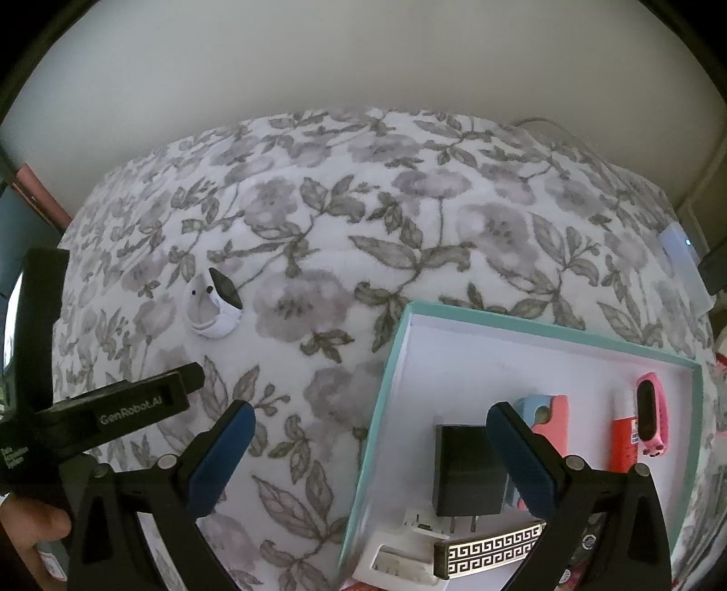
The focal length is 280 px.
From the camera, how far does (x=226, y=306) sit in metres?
0.179

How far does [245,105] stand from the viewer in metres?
0.325

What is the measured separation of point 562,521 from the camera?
0.139ft

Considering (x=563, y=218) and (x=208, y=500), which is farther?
(x=563, y=218)

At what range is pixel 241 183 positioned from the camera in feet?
0.853

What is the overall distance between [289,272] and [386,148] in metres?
0.169

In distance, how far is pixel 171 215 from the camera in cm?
26.5

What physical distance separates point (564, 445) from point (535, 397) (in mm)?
37

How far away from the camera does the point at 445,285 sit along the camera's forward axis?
188mm

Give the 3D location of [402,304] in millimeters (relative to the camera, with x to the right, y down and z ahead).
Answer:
(23, -10, 187)

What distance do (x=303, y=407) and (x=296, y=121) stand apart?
1.167 ft

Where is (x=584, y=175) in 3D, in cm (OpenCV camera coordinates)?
(25.5, -17.1, 22.3)

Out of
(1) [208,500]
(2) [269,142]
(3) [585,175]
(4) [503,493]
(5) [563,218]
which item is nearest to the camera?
(1) [208,500]

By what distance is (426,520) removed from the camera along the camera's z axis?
0.128 m

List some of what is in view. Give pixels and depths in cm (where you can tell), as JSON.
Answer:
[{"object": "red tube", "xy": [624, 436]}, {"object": "black charger", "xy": [468, 468], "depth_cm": 11.9}, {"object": "teal box", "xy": [390, 364], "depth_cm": 14.5}, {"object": "watch", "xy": [213, 309]}, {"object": "pink band", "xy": [652, 413]}, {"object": "patterned bar", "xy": [490, 546], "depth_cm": 9.7}]

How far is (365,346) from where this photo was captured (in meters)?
0.180

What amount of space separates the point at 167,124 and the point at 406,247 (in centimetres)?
56.3

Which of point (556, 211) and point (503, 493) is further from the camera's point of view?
point (556, 211)
